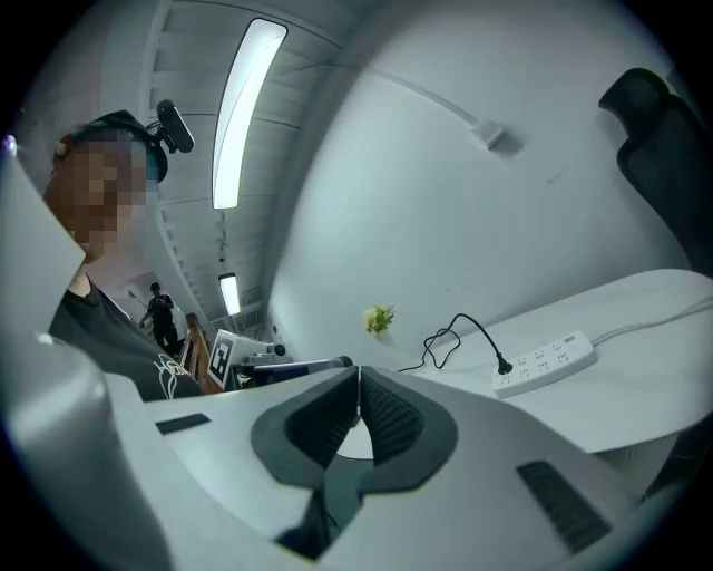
depth check: the spot at x=439, y=400 vs the plug located at x=504, y=367, which is farther
Tell me briefly. The plug located at x=504, y=367 is further away.
Camera distance of the spot at x=396, y=157, in cm? Tell me briefly. I'd estimate 67 centimetres.
Would you say the spot at x=394, y=268 is behind the spot at x=287, y=369, depth-wise, from the camera's view? (Y/N) Y
